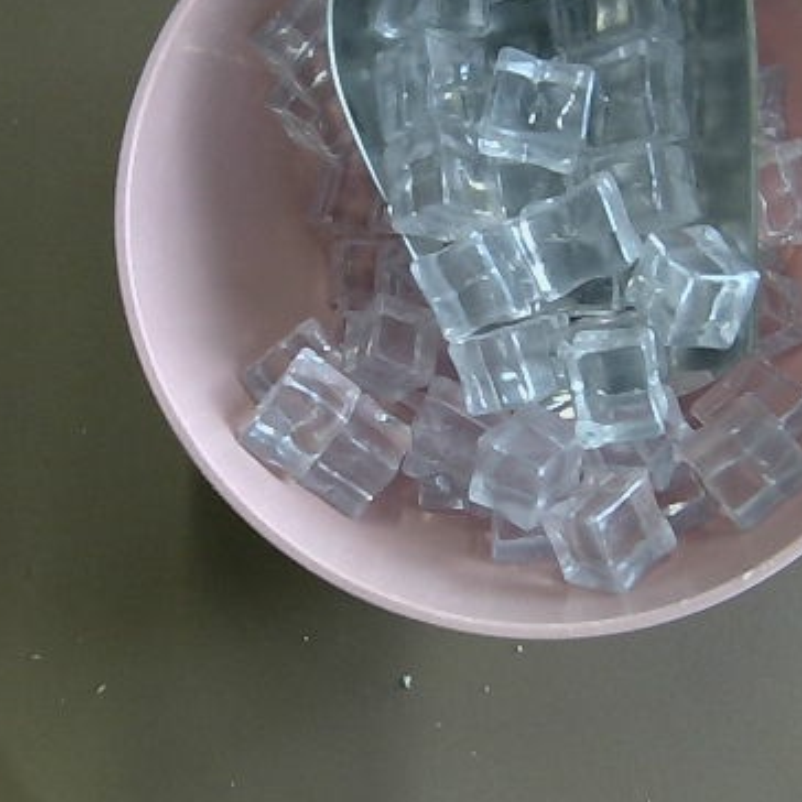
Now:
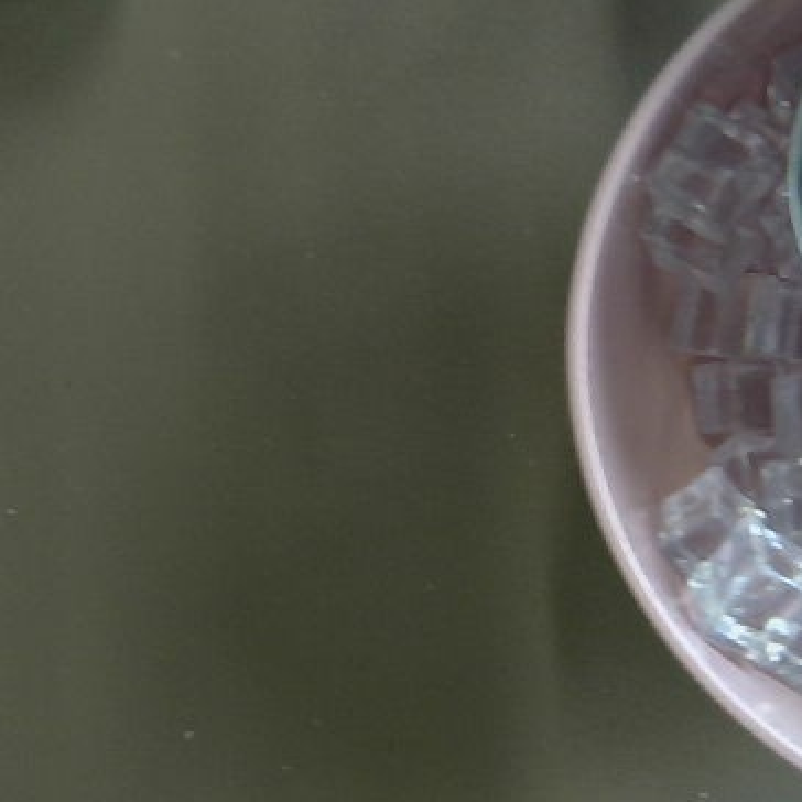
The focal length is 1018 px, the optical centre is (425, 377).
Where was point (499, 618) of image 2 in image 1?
[144, 463]
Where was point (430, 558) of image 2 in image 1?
[89, 404]
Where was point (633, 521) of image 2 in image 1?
[188, 331]
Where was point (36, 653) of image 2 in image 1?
out of view
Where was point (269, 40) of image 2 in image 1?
out of view
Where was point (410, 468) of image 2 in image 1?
[81, 321]
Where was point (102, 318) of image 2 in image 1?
out of view
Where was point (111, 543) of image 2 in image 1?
out of view
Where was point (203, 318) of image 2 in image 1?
out of view
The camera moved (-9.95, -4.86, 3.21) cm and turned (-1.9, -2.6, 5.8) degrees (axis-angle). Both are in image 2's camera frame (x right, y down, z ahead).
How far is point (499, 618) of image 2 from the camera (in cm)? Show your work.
Same point in image 1: (144, 463)
Lens distortion: small
Corrected for the turn = (144, 463) rotated by (1.9, 2.6, -5.8) degrees = (202, 454)
Parallax in x = 202 - 499 = -297 px
Pixels from centre = 202 - 425 = -223 px
Depth = (focal length · move right - pixels from centre · move ahead) / parallax = (1018 · (-9.95) - (-223) · 3.21) / (-297) = (-10129.1 - (-715.83)) / (-297) = -9413.27 / (-297) = 31.7 cm
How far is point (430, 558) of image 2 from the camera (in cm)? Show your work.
Same point in image 1: (89, 404)
Lens distortion: small
Corrected for the turn = (89, 404) rotated by (1.9, 2.6, -5.8) degrees = (142, 401)
Parallax in x = 142 - 430 = -288 px
Pixels from centre = 142 - 425 = -283 px
Depth = (focal length · move right - pixels from centre · move ahead) / parallax = (1018 · (-9.95) - (-283) · 3.21) / (-288) = (-10129.1 - (-908.43)) / (-288) = -9220.67 / (-288) = 32.0 cm
